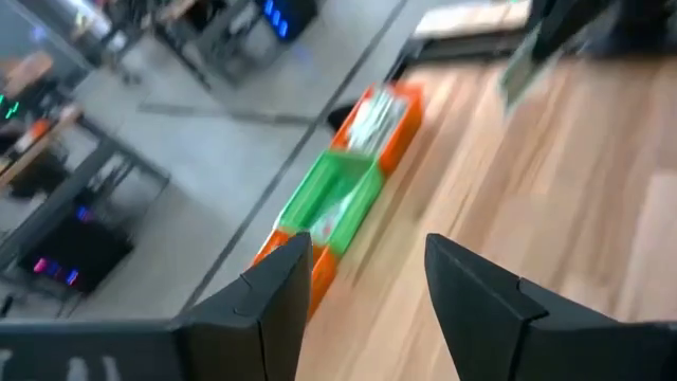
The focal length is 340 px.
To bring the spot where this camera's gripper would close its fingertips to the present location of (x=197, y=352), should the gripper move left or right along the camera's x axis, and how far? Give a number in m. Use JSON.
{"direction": "left", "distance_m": 0.025}

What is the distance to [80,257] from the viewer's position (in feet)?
7.71

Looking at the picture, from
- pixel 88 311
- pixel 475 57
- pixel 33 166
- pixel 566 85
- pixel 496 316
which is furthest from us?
pixel 33 166

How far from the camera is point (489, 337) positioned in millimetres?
70

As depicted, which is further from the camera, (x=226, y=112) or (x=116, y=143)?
(x=226, y=112)

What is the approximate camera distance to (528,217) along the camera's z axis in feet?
1.31

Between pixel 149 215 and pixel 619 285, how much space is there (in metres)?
2.99

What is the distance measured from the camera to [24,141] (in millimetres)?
2277

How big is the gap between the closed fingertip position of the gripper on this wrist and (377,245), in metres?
0.38

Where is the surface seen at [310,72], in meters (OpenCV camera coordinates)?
(-0.247, -0.990, 2.801)

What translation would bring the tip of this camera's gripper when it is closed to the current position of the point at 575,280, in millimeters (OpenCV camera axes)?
(225, 68, 230)

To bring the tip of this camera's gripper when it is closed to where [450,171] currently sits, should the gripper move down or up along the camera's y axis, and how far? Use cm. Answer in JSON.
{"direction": "up", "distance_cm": 5.0}

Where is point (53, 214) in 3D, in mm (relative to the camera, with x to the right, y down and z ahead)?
(-1965, 142, 2318)

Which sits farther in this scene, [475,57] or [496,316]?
[475,57]

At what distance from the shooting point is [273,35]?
366.3 centimetres

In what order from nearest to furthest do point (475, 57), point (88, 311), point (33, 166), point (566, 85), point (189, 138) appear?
point (566, 85)
point (475, 57)
point (88, 311)
point (33, 166)
point (189, 138)

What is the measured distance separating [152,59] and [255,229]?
15.494 ft

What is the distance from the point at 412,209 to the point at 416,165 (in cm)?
7.9

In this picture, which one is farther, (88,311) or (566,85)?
(88,311)

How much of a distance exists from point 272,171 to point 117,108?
3951 mm

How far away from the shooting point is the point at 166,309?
194.9 centimetres

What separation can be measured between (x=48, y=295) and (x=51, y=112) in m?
1.33

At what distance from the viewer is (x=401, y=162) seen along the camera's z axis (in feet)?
1.80

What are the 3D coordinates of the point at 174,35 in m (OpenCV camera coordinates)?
(-1.589, -1.506, 3.238)

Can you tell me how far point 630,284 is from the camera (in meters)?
0.32

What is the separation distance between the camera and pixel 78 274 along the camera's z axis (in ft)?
7.77

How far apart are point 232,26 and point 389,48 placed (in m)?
1.87
